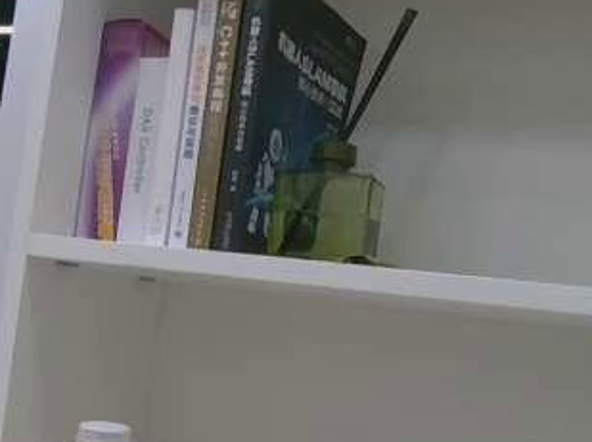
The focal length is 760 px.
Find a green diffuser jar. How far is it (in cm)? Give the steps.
Pixel: (328, 205)
Opposite edges: (276, 193), (382, 206)
Size in the image = √((382 - 276)² + (206 - 193)²) = 107 px
Real size ≈ 9.5 cm
Depth = focal length × real size / size in the image = 760 × 9.5 / 107 = 67.5 cm
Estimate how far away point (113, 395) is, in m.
0.759
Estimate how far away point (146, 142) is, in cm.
65.1
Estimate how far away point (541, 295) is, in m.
0.492
